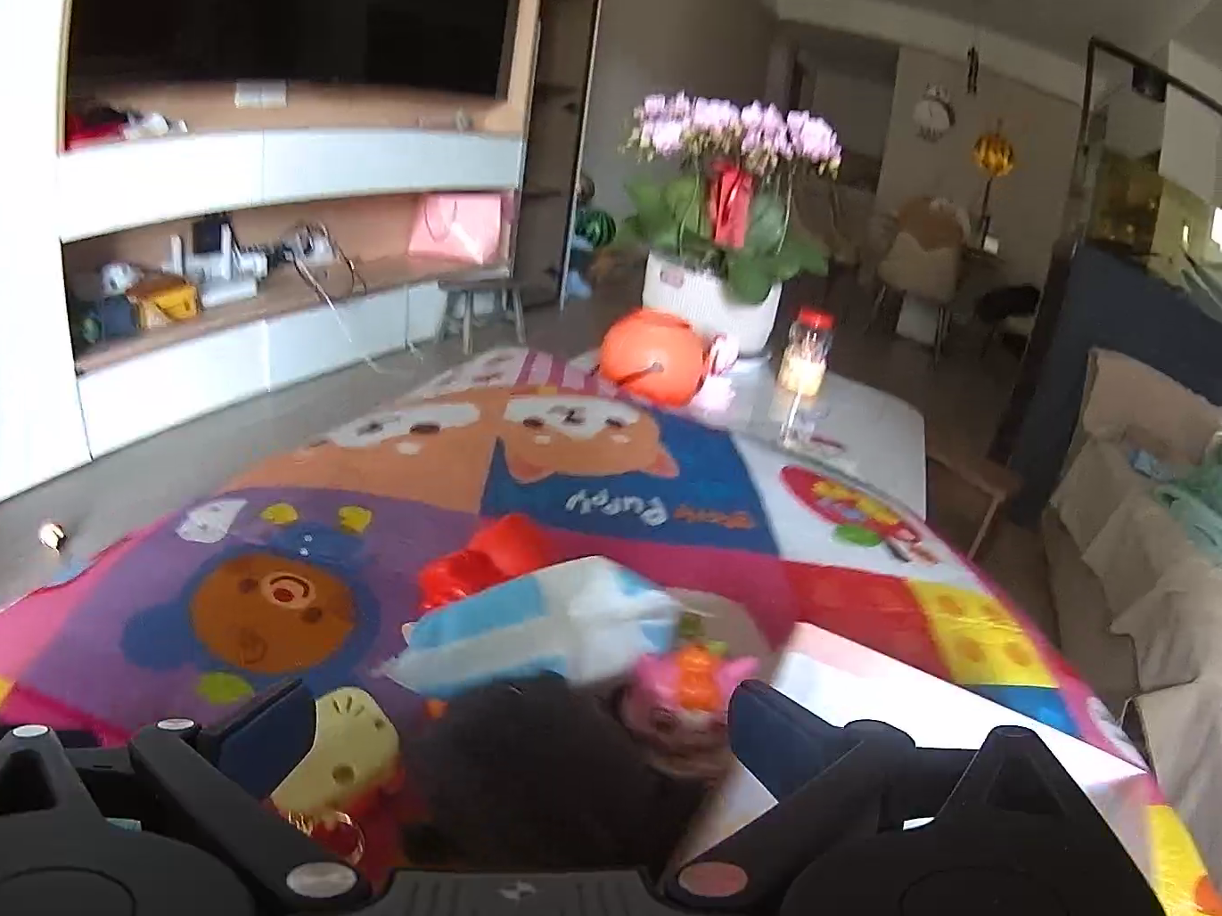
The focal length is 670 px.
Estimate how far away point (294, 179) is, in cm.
162.8
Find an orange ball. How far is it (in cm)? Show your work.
Position in the image: (651, 358)
Endpoints: (605, 332), (704, 379)
Apparent span = sqrt((704 - 605)^2 + (379 - 332)^2) = 110 px
Real span: about 15.1 cm
Depth = focal length * real span / apparent span = 670 * 15.1 / 110 = 92.0 cm
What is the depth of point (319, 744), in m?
0.23
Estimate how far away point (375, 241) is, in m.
2.23
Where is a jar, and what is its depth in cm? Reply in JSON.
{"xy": [803, 358], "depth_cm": 107.2}
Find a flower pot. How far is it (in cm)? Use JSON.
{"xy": [723, 210], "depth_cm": 102.4}
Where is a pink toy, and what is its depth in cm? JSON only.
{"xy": [687, 683], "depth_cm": 24.0}
